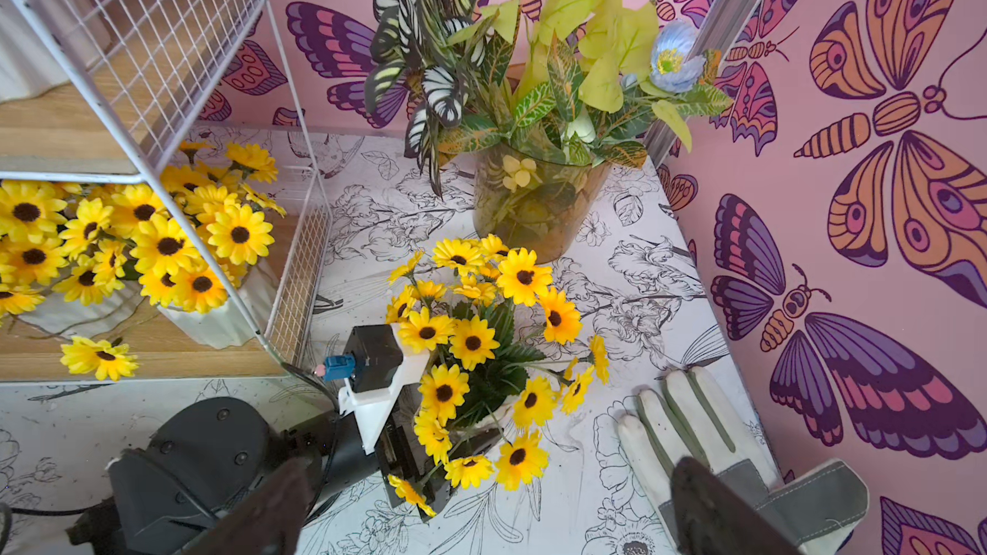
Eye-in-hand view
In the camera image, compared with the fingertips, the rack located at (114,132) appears higher.
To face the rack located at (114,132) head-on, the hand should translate 15.7 cm to the left and 6.7 cm up.
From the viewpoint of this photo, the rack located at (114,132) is 15.4 cm away.
